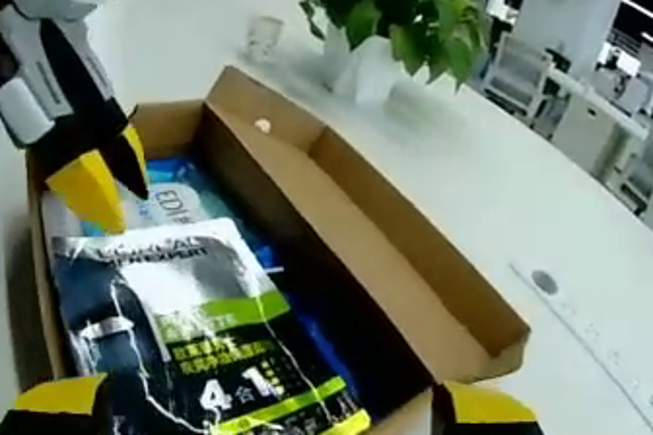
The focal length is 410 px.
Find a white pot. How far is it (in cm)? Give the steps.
Pixel: (362, 76)
Opposite edges: (324, 62), (399, 76)
Size in the image = sqrt((399 - 324)^2 + (76 - 62)^2) = 76 px
Real size: about 13.4 cm
Distance from the camera = focal length * real size / size in the image = 410 * 13.4 / 76 = 72.3 cm
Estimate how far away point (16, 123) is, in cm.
17.1
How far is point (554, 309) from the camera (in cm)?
35.8
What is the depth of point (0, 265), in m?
0.260
